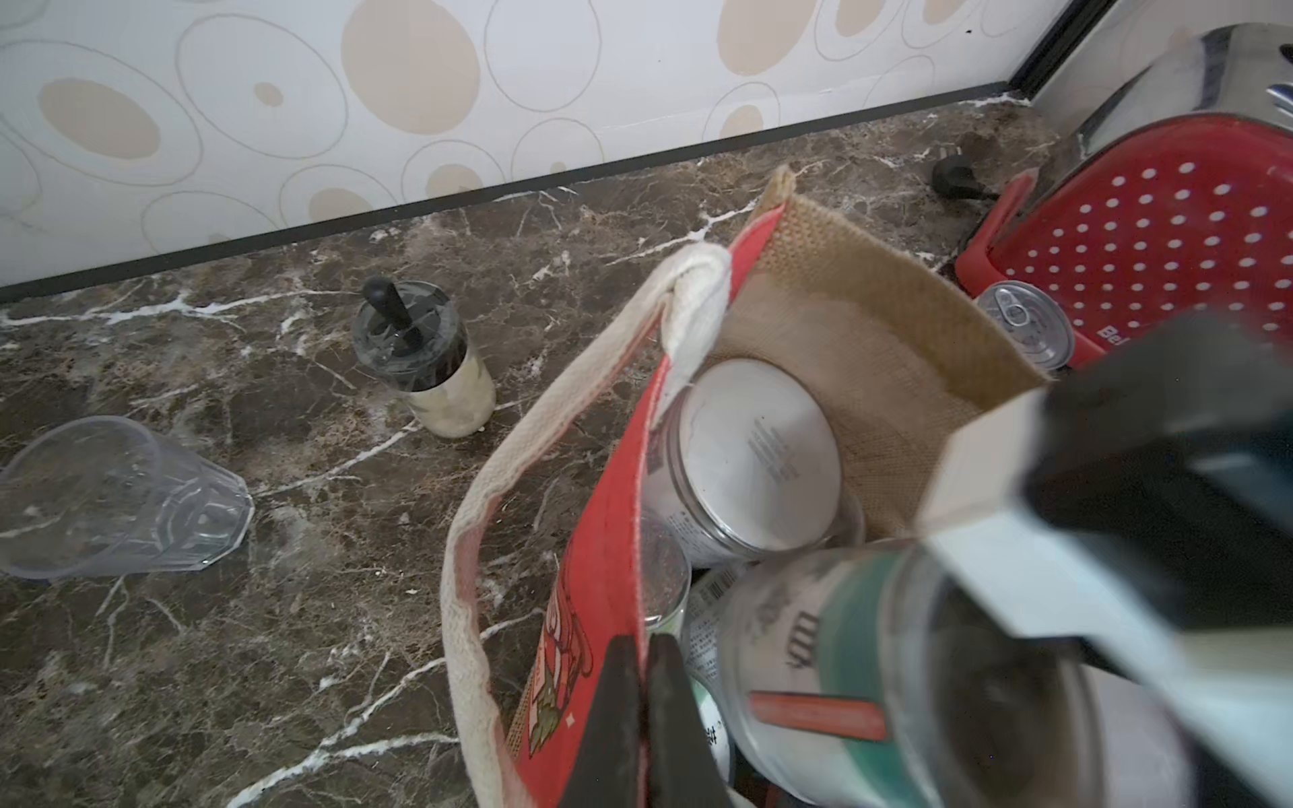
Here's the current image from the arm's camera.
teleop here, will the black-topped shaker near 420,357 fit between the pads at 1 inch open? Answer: No.
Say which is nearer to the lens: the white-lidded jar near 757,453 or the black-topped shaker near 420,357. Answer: The white-lidded jar.
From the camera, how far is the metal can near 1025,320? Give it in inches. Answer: 14.0 inches.
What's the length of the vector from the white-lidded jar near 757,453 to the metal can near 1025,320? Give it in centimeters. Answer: 30.9 centimeters.
